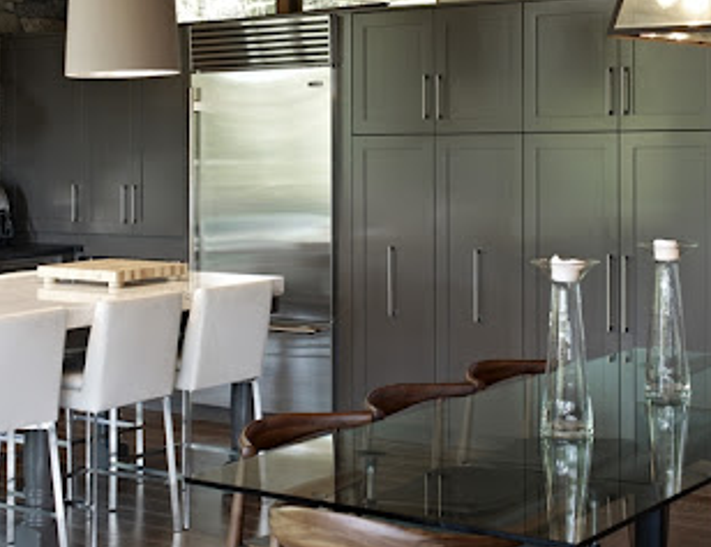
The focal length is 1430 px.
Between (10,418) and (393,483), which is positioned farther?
(10,418)

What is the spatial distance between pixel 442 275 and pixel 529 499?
12.8 ft

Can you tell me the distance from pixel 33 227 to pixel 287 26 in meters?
2.14

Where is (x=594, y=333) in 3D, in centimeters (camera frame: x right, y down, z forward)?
(107, 27, 648)

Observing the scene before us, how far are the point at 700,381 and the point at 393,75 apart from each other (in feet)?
9.64

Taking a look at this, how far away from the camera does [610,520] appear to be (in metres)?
2.83

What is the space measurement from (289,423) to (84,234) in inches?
179

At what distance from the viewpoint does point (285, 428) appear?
3.81 m

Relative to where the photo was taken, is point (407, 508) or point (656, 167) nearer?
point (407, 508)

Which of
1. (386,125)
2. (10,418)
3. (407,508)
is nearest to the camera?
(407,508)

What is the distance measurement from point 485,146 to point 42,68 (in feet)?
9.53

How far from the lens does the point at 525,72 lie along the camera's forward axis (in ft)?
21.6

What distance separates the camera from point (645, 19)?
12.9 ft

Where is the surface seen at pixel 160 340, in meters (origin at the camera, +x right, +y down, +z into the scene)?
(-0.73, 0.25, 5.38)

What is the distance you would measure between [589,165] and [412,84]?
991 mm

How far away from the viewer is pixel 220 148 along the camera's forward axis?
7525mm

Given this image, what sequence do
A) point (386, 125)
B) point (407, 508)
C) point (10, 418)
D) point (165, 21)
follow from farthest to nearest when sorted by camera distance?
point (386, 125) > point (165, 21) > point (10, 418) > point (407, 508)

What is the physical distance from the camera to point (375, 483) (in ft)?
10.4

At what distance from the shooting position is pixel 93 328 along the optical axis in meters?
5.14

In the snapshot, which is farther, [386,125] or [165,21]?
[386,125]

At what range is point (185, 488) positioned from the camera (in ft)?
19.9

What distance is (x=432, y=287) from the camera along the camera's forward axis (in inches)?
273

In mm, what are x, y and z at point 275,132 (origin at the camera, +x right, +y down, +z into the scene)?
(-409, -723, 7324)
